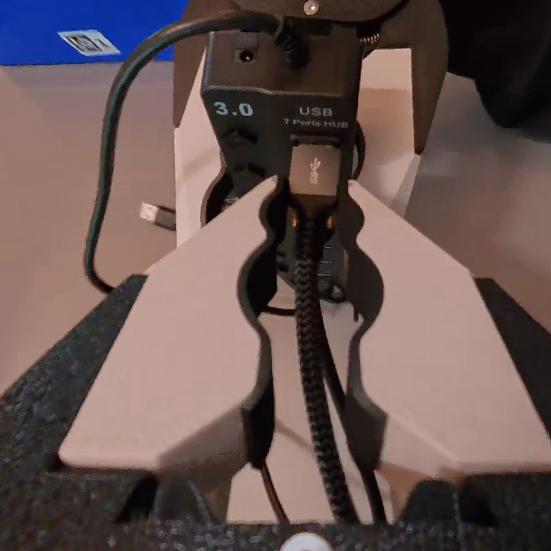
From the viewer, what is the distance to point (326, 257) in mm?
172

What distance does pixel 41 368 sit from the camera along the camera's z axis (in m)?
0.081

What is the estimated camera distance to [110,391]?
3.02 inches

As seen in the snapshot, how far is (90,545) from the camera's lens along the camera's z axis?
0.057m

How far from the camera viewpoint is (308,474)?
296 mm

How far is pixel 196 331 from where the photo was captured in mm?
86

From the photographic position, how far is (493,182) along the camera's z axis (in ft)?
0.978

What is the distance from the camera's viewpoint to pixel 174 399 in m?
0.075
